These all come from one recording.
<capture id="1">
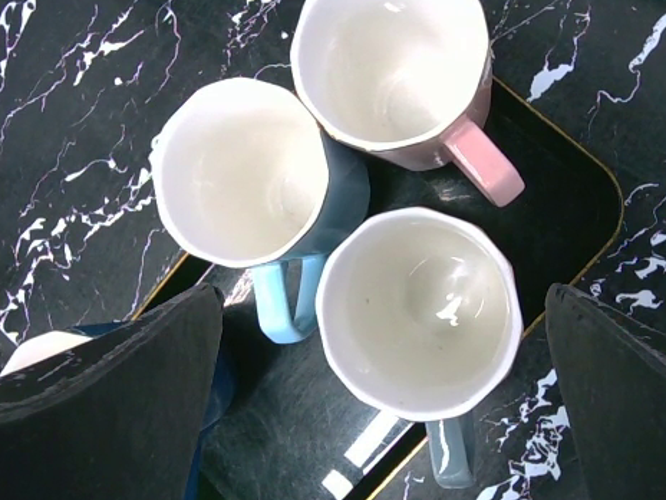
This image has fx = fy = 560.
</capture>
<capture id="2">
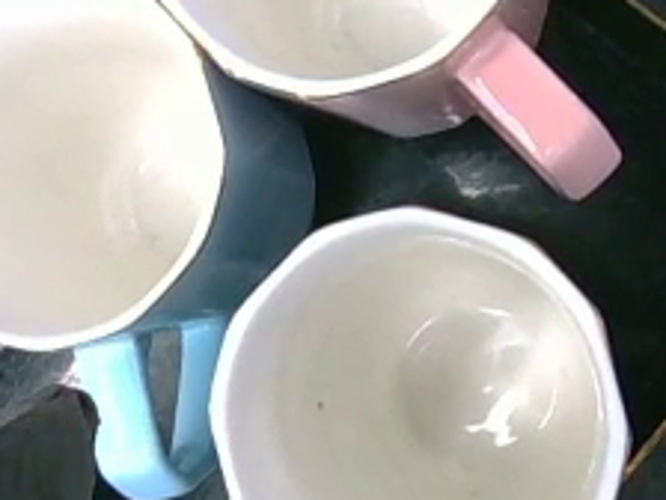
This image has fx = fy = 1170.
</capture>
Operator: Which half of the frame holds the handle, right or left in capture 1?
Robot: Right.
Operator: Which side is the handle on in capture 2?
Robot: Right.
